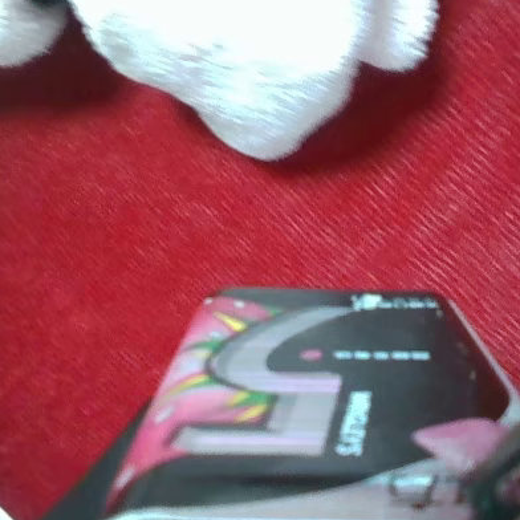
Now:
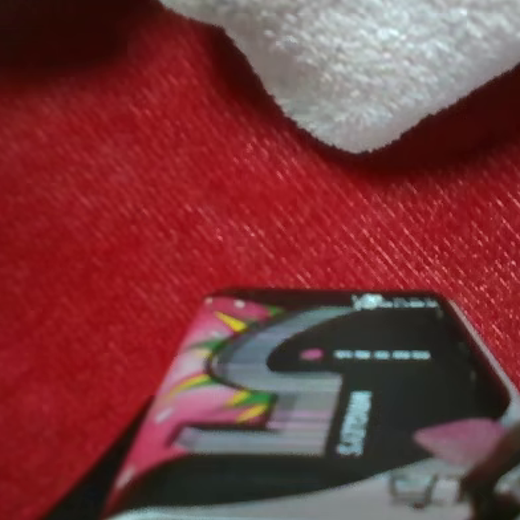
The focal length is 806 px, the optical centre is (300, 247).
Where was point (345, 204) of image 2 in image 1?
[267, 191]
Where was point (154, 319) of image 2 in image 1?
[148, 267]
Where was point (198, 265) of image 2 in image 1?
[174, 232]
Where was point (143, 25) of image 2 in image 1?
hidden
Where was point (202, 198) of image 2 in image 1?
[175, 188]
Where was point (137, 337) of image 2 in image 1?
[137, 279]
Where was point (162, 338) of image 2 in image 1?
[153, 280]
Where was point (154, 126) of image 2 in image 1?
[143, 142]
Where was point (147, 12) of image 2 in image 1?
hidden
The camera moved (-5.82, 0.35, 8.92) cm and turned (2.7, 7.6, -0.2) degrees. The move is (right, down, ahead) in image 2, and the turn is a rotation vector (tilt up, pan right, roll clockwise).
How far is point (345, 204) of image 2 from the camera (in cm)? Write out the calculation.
In image 1: (267, 191)
Lens distortion: small
With the camera's turn undone = (267, 191) rotated by (-2.7, -7.6, 0.2) degrees = (159, 228)
Disparity in x = 159 - 345 = -186 px
Pixels from centre = 159 - 300 = -141 px
Depth = (focal length · move right - pixels from centre · move ahead) / disparity = (806 · (-5.82) - (-141) · 8.92) / (-186) = (-4690.92 - (-1257.72)) / (-186) = -3433.2 / (-186) = 18.5 cm
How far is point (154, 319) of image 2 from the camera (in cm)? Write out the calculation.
In image 1: (148, 267)
Lens distortion: small
With the camera's turn undone = (148, 267) rotated by (-2.7, -7.6, 0.2) degrees = (33, 306)
Disparity in x = 33 - 154 = -121 px
Pixels from centre = 33 - 300 = -267 px
Depth = (focal length · move right - pixels from centre · move ahead) / disparity = (806 · (-5.82) - (-267) · 8.92) / (-121) = (-4690.92 - (-2381.64)) / (-121) = -2309.28 / (-121) = 19.1 cm
